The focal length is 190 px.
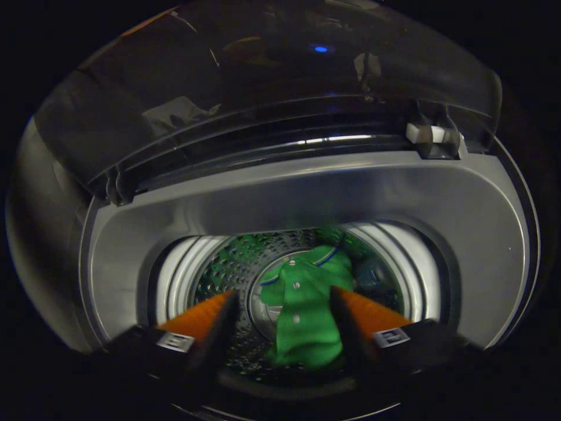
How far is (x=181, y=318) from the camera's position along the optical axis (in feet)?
0.283

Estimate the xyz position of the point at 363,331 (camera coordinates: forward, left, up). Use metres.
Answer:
(0.071, -0.044, -0.073)

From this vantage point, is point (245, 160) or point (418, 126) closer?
point (418, 126)

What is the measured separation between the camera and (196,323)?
0.084 metres

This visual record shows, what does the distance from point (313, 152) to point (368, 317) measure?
0.118 m

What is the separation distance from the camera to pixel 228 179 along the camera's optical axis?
0.105 m

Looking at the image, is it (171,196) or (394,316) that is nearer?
(394,316)

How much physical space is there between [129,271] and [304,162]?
0.205m

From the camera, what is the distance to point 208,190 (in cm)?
10.5

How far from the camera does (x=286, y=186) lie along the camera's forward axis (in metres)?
0.101

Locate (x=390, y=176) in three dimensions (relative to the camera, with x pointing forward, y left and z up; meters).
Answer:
(0.088, -0.059, 0.021)

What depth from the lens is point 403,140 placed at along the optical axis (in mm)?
88

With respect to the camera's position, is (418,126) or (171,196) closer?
(418,126)

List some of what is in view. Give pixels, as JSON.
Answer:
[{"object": "white hinge block", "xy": [429, 133]}, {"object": "top-loading washing machine", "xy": [277, 199]}, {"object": "grey plastic top deck", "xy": [488, 233]}, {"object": "green polo shirt", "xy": [306, 310]}, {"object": "dark glass lid", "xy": [254, 88]}]

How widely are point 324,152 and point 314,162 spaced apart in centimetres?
1.2

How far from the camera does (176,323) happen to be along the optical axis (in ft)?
0.258

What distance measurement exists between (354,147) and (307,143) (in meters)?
0.027

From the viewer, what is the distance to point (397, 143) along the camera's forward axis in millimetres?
89
